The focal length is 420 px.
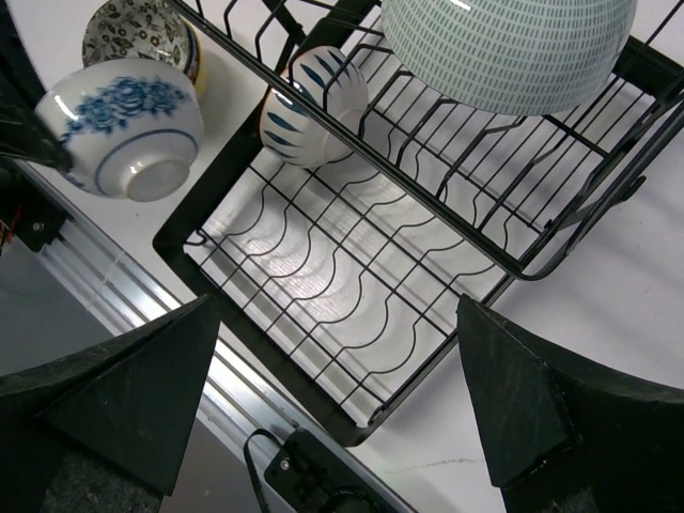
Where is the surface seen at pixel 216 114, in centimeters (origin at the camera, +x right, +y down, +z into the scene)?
(-16.0, -16.6, 50.0)

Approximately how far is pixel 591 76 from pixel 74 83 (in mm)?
288

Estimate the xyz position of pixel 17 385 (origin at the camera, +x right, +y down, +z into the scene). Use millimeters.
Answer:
(-57, 23, 72)

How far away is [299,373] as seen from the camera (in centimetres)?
41.5

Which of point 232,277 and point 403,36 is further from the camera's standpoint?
point 232,277

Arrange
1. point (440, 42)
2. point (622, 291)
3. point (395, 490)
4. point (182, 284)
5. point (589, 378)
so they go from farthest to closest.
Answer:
point (182, 284)
point (395, 490)
point (622, 291)
point (440, 42)
point (589, 378)

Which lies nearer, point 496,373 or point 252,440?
point 496,373

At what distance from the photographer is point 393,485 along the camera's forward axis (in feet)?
1.369

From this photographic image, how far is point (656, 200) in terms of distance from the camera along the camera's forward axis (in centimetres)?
37.0

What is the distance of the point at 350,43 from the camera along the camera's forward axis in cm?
43.4

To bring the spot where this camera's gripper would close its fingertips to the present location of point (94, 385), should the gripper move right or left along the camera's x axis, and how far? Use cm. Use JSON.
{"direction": "left", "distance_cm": 4.4}

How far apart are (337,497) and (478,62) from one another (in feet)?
1.326

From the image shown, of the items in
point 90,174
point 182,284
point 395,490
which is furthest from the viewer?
point 182,284

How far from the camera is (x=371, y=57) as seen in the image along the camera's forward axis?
0.433m

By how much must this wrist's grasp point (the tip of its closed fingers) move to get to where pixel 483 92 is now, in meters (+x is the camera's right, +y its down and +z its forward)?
(0.059, -0.083, 0.019)

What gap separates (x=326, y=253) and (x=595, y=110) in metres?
0.286

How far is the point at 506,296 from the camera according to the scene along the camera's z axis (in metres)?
0.400

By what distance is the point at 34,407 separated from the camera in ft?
0.214

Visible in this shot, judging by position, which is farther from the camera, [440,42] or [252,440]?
[252,440]

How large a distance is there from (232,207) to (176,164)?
162mm

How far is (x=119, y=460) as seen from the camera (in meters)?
0.088

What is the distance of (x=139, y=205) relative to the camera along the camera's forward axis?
0.523 meters

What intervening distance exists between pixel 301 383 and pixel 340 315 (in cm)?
7.5

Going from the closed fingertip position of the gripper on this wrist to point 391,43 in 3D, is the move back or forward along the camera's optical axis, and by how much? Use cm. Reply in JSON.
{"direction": "forward", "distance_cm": 3.4}

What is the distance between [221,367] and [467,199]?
32.4 cm

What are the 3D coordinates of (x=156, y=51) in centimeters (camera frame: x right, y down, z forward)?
(-22.3, -23.3, 47.9)

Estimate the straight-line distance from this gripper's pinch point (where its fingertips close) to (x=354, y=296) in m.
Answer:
0.275
